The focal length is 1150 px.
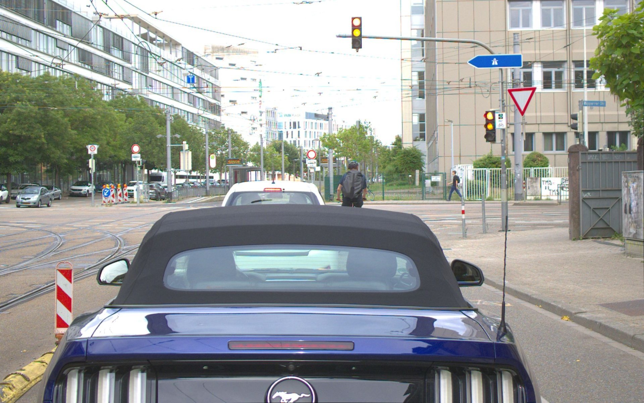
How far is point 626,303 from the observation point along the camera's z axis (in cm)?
1327

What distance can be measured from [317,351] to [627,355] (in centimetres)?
705

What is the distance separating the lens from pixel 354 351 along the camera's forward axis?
3.72 m

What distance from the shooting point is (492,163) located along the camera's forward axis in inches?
2913

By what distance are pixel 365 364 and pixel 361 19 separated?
1030 inches

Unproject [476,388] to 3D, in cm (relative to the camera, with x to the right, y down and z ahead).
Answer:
(51, 62, 374)

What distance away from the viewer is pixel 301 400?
11.8 feet

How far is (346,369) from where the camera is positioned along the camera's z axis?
11.8ft

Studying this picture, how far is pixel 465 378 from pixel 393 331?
53 centimetres

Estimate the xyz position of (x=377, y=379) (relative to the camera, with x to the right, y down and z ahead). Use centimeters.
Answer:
(18, 57, 363)

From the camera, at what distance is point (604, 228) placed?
23409 millimetres

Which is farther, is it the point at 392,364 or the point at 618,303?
the point at 618,303

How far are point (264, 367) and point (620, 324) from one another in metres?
8.67

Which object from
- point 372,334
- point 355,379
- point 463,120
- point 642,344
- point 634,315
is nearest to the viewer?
point 355,379

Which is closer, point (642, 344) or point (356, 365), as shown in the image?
point (356, 365)

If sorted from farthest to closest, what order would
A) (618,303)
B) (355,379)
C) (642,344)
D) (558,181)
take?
(558,181) > (618,303) > (642,344) > (355,379)

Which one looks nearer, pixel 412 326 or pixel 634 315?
pixel 412 326

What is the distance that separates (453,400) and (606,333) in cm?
827

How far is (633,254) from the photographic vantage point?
64.1 ft

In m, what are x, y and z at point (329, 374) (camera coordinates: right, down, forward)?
(0.03, 0.54, 3.55)

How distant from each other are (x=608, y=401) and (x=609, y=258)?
1148cm

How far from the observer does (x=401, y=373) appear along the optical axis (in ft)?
11.8

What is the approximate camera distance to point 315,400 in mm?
3668
